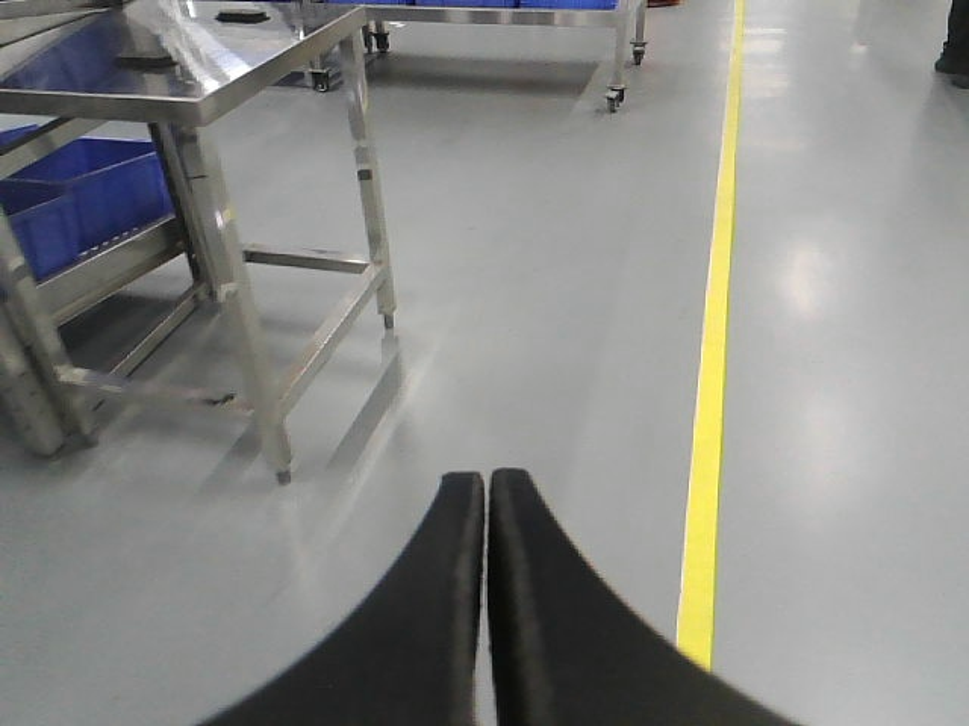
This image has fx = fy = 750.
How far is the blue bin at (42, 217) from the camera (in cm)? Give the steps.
True span ~ 20.8 cm
Edge pixels: (26, 183), (66, 266)
Apparent span = sqrt((66 - 26)**2 + (266 - 183)**2) = 92 px
Distance from the camera = focal length * true span / apparent span = 750 * 20.8 / 92 = 169.6 cm
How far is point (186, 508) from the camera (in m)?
1.470
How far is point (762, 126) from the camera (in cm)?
310.5
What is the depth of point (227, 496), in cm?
149.2
